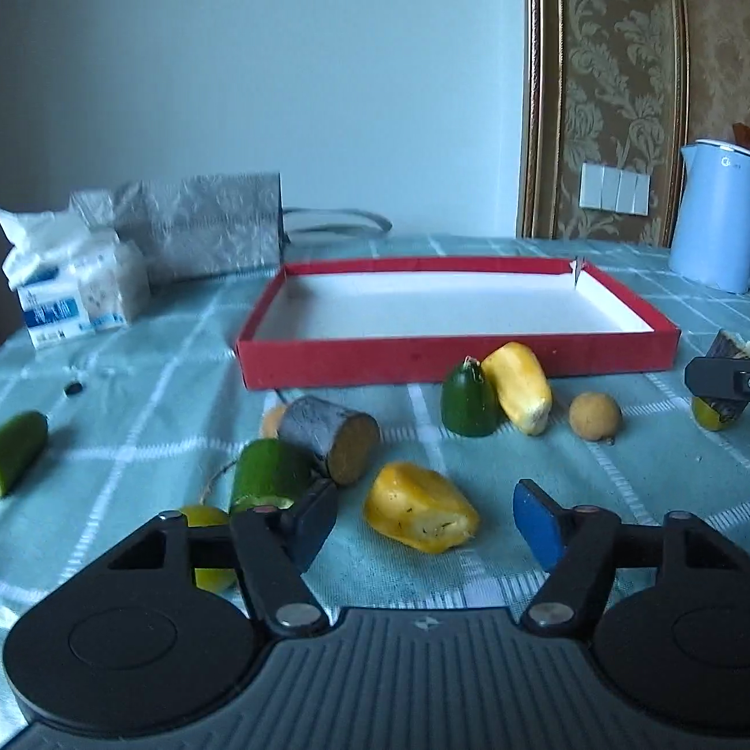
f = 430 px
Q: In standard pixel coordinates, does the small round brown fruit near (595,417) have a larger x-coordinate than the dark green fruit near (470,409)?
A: yes
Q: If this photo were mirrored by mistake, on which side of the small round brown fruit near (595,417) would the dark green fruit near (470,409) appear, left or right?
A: right
